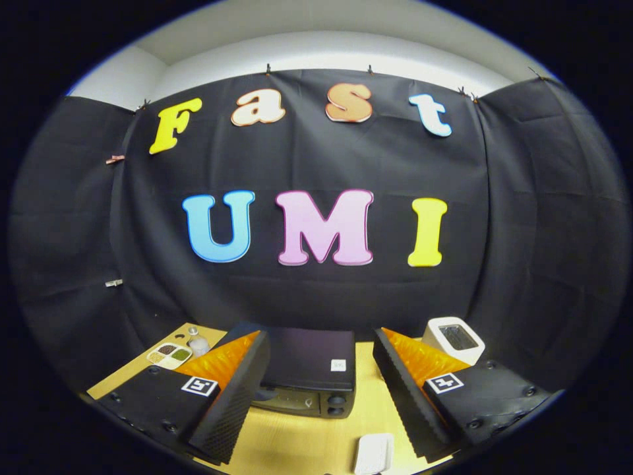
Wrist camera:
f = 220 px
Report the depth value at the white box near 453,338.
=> 46 centimetres.
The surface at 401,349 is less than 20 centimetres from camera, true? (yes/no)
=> Yes.
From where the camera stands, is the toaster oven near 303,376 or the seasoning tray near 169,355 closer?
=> The toaster oven.
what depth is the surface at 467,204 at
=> 76 centimetres.
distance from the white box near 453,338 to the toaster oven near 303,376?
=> 44 centimetres.
